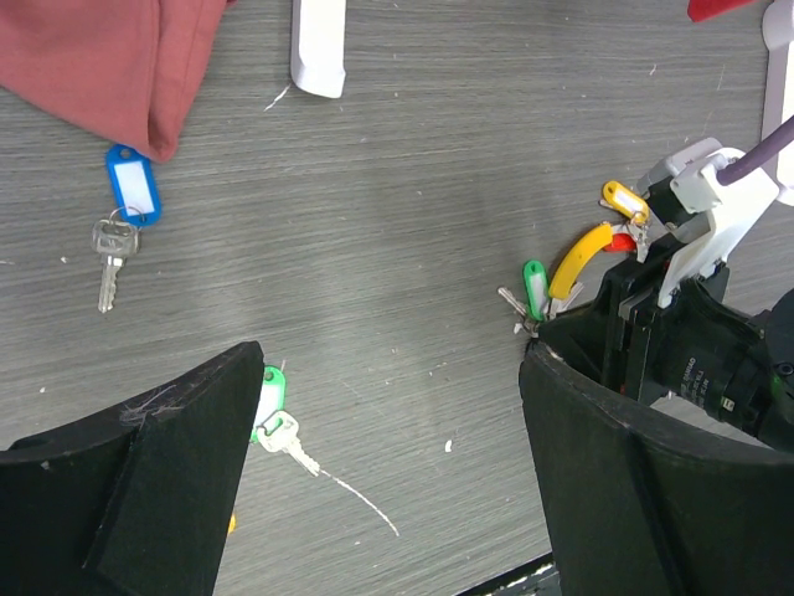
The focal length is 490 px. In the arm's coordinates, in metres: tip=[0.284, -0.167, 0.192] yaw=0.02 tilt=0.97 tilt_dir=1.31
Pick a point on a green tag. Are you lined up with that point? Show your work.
Green tag: at (274, 384)
Where the gripper would land if lowered vertically: (289, 332)
Gap right in the picture ≈ -0.010 m
Gap up in the picture ≈ -0.034 m
Picture right, in the arm's axes = (cos(yaw), sin(yaw)) = (cos(0.02), sin(0.02)) = (1.000, 0.020)
Picture up, in the arm's axes = (-sin(yaw), cos(yaw)) = (-0.020, 1.000)
Move = gap right · picture right + gap up · picture up = -0.010 · (1.000, 0.020) + (-0.034) · (-0.020, 1.000) = (-0.009, -0.034) m
New position = tip + move = (0.284, -0.167) + (-0.009, -0.034) = (0.275, -0.201) m
Distance to move = √((-0.009)² + (-0.034)²) = 0.035 m
Lined up (within 0.02 m)? 0.035 ≥ 0.02, so no
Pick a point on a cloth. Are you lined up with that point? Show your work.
Cloth: at (117, 67)
Where the gripper would land if lowered vertically: (289, 332)
Gap right in the picture ≈ -0.098 m
Gap up in the picture ≈ 0.139 m
Picture right, in the arm's axes = (cos(yaw), sin(yaw)) = (cos(0.02), sin(0.02)) = (1.000, 0.020)
Picture up, in the arm's axes = (-sin(yaw), cos(yaw)) = (-0.020, 1.000)
Move = gap right · picture right + gap up · picture up = -0.098 · (1.000, 0.020) + 0.139 · (-0.020, 1.000) = (-0.101, 0.137) m
New position = tip + move = (0.284, -0.167) + (-0.101, 0.137) = (0.183, -0.030) m
Distance to move = √((-0.101)² + 0.137²) = 0.170 m
Lined up (within 0.02 m)? 0.170 ≥ 0.02, so no
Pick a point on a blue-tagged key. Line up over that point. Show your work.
Blue-tagged key: at (130, 174)
Where the gripper would land if lowered vertically: (289, 332)
Gap right in the picture ≈ -0.093 m
Gap up in the picture ≈ 0.090 m
Picture right, in the arm's axes = (cos(yaw), sin(yaw)) = (cos(0.02), sin(0.02)) = (1.000, 0.020)
Picture up, in the arm's axes = (-sin(yaw), cos(yaw)) = (-0.020, 1.000)
Move = gap right · picture right + gap up · picture up = -0.093 · (1.000, 0.020) + 0.090 · (-0.020, 1.000) = (-0.095, 0.088) m
New position = tip + move = (0.284, -0.167) + (-0.095, 0.088) = (0.189, -0.079) m
Distance to move = √((-0.095)² + 0.088²) = 0.129 m
Already lined up (within 0.02 m)? 0.129 ≥ 0.02, so no
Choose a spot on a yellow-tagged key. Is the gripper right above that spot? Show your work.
Yellow-tagged key: at (618, 198)
Where the gripper would land if lowered vertically: (289, 332)
Gap right in the picture ≈ 0.275 m
Gap up in the picture ≈ 0.114 m
Picture right, in the arm's axes = (cos(yaw), sin(yaw)) = (cos(0.02), sin(0.02)) = (1.000, 0.020)
Picture up, in the arm's axes = (-sin(yaw), cos(yaw)) = (-0.020, 1.000)
Move = gap right · picture right + gap up · picture up = 0.275 · (1.000, 0.020) + 0.114 · (-0.020, 1.000) = (0.273, 0.120) m
New position = tip + move = (0.284, -0.167) + (0.273, 0.120) = (0.557, -0.047) m
Distance to move = √(0.273² + 0.120²) = 0.298 m
Lined up (within 0.02 m)? 0.298 ≥ 0.02, so no
